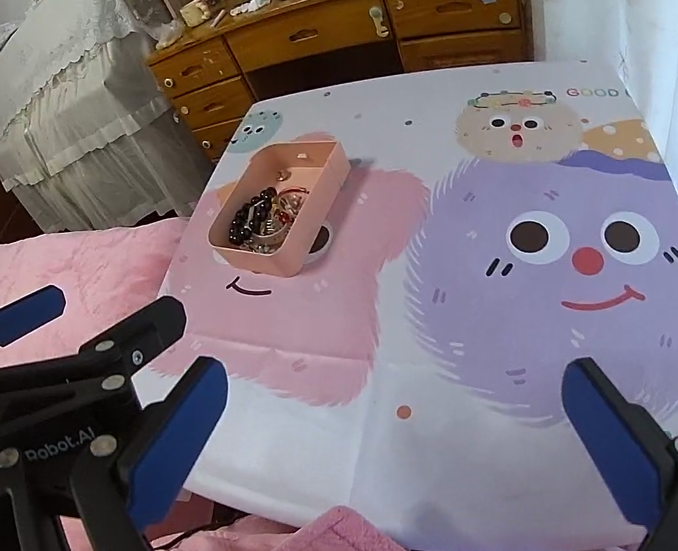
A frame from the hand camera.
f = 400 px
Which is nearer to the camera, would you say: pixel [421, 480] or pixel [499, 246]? pixel [421, 480]
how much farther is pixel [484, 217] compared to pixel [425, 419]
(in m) 0.084 m
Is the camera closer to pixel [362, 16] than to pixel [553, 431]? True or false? false
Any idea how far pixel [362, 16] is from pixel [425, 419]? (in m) 0.973 m
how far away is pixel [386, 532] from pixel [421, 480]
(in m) 0.056 m
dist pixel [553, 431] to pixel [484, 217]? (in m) 0.236 m
